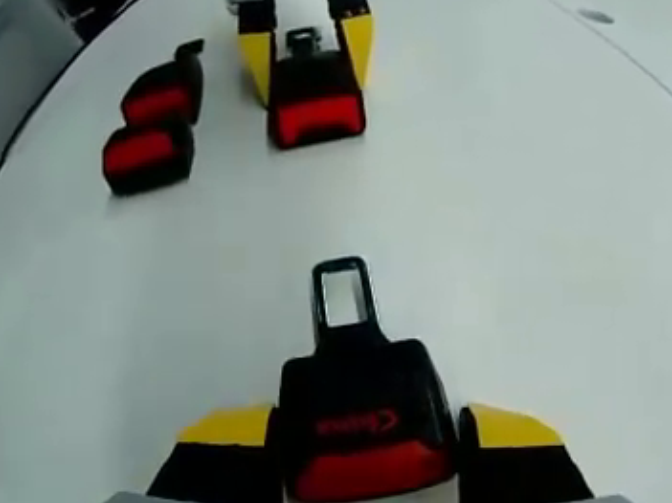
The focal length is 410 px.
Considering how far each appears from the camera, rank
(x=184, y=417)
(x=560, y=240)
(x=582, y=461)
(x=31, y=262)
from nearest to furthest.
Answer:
(x=582, y=461) < (x=184, y=417) < (x=560, y=240) < (x=31, y=262)

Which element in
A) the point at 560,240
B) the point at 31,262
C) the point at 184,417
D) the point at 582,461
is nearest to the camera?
the point at 582,461

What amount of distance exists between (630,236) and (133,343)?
0.742 ft

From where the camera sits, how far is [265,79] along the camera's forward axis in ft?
0.754

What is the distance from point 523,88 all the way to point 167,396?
0.260 m

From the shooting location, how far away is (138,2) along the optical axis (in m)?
0.520

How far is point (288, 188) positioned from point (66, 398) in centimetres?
14.6

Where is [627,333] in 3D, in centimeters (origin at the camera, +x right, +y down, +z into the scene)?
(11.3, 3.4, 12.6)

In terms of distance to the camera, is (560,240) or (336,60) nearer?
(560,240)

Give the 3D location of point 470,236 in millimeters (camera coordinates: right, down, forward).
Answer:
(56, -6, 164)

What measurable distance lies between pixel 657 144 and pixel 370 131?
181mm

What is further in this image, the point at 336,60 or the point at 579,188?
the point at 336,60

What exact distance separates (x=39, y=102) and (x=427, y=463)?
49.9 cm

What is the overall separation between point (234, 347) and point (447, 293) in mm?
83

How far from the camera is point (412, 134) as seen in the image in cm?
20.8

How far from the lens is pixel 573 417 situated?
0.113 meters

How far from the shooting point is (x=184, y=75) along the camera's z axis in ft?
0.775

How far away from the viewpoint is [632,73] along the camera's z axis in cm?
23.4

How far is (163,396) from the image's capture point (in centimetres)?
13.8

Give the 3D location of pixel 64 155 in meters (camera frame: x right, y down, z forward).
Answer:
(-0.210, -0.070, 0.254)

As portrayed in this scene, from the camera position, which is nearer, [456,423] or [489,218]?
[456,423]

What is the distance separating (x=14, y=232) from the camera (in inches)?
8.28

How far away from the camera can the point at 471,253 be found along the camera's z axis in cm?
15.9
